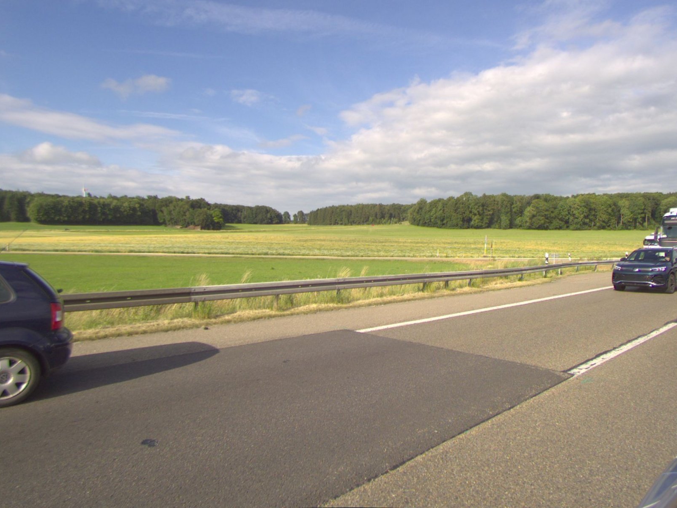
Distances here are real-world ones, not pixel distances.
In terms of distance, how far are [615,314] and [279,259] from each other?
56585 millimetres

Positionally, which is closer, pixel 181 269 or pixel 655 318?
pixel 655 318

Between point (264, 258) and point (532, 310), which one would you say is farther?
point (264, 258)

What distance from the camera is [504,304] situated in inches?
464

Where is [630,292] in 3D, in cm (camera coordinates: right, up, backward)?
(1052, -132, -1480)

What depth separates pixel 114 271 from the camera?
4259 centimetres

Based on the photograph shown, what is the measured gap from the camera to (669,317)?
361 inches

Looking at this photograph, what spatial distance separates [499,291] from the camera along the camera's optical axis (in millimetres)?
15522

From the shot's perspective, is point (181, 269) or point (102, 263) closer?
point (181, 269)

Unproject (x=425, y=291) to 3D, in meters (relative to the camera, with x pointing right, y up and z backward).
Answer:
(2.95, -1.21, -14.22)

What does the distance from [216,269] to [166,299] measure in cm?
3889

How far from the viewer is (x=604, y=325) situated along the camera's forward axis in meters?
8.16

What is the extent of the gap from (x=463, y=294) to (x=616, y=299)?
459cm

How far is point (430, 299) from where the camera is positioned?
12.8 m

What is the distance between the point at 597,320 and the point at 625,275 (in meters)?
8.36

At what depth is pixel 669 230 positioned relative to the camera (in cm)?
2318

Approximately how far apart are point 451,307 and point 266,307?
4.80 m

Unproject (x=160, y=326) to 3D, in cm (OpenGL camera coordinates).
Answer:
(-340, -133, -815)

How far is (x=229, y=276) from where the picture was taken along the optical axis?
3856 centimetres

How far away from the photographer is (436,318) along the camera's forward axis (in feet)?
30.2

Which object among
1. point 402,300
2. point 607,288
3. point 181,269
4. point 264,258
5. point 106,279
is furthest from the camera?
point 264,258

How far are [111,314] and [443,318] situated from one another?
27.3 ft

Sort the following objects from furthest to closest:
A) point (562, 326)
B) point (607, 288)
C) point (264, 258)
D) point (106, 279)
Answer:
1. point (264, 258)
2. point (106, 279)
3. point (607, 288)
4. point (562, 326)
